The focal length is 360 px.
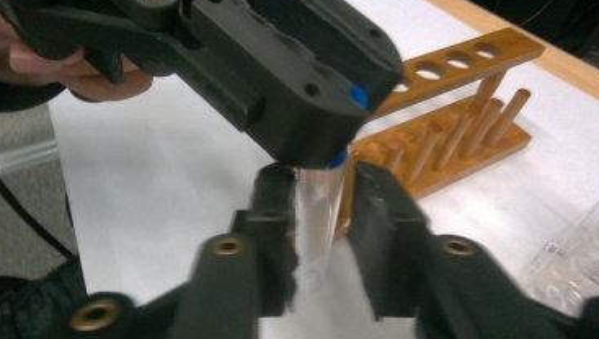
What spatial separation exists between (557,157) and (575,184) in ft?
0.104

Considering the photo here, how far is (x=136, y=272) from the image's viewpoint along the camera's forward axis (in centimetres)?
23.5

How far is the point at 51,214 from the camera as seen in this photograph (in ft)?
3.383

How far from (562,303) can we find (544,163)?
190mm

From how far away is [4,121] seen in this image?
1.267 metres

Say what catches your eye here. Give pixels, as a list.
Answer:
- clear tube (317,222)

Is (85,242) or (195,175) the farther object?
(195,175)

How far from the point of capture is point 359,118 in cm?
7.3

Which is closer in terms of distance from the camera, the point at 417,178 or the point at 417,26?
the point at 417,178

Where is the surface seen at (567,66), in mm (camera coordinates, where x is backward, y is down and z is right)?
(-459, -131, 338)

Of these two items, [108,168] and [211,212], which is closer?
[211,212]

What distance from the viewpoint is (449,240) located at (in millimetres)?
74

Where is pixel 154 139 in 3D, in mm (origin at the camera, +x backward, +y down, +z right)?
(-319, -28, -133)

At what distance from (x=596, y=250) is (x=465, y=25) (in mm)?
383

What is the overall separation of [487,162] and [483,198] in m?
0.032

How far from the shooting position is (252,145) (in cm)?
32.0

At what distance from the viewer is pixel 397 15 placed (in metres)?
0.493

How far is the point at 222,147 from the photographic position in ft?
1.039
